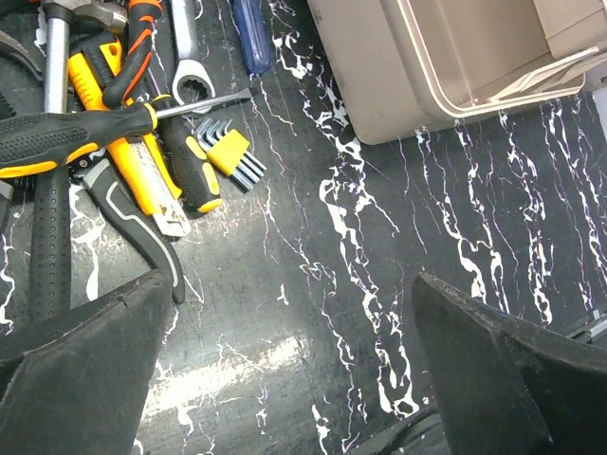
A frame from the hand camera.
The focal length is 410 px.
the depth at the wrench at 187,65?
Roughly 0.297 m from the viewpoint.
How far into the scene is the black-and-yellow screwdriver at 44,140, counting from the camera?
Its depth is about 0.204 m.
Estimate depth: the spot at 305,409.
I'd say 0.307 m.
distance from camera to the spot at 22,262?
The depth is 0.235 m.
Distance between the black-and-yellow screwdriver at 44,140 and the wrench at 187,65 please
It's about 0.128 m.
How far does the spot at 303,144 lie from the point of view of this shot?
I'd estimate 0.349 m.
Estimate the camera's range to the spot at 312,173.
0.348 m or so.
